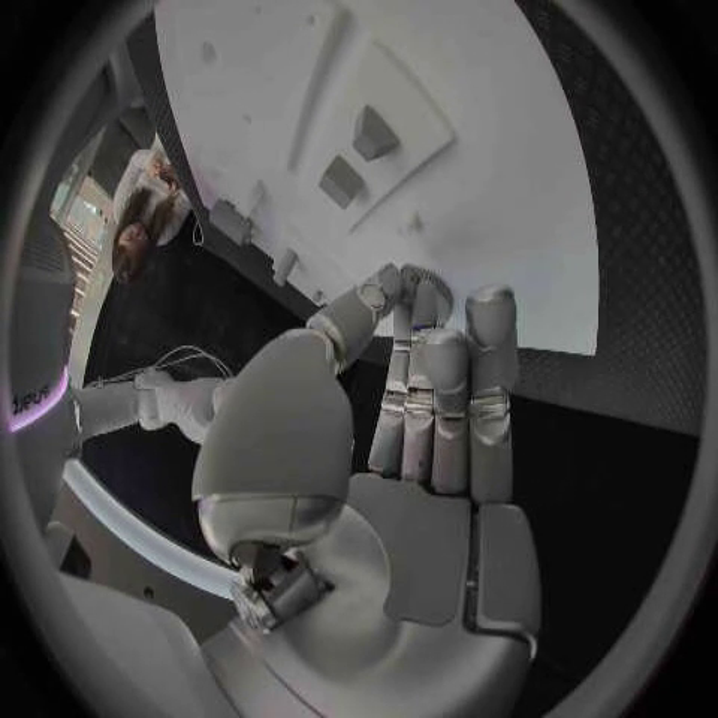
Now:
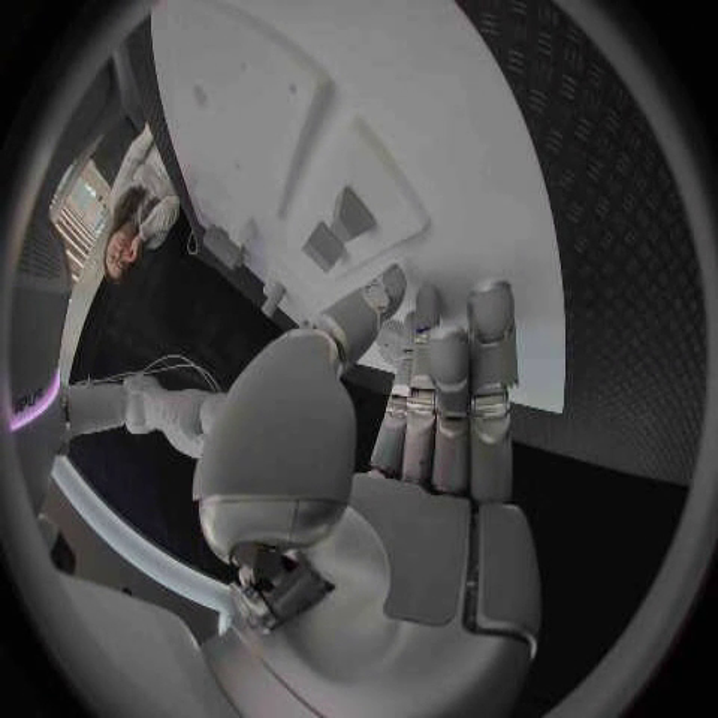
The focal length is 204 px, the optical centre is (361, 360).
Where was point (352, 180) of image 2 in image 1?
[371, 100]
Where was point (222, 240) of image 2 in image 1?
[228, 213]
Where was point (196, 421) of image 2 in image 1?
[209, 408]
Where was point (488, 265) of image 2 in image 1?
[518, 181]
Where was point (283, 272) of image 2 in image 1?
[293, 238]
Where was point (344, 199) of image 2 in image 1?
[364, 119]
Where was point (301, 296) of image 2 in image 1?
[313, 261]
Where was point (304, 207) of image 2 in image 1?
[317, 147]
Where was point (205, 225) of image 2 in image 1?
[210, 203]
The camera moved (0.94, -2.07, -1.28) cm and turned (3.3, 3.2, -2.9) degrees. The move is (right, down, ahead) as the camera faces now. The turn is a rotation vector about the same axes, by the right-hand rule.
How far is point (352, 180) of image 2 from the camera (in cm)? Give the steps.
Match in image 1: (371, 100)
Lens distortion: too large to triangulate
Estimated depth ≈ 7.8 cm
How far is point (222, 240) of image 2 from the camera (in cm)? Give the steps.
Match in image 1: (228, 213)
Lens distortion: too large to triangulate
Estimated depth ≈ 21.2 cm
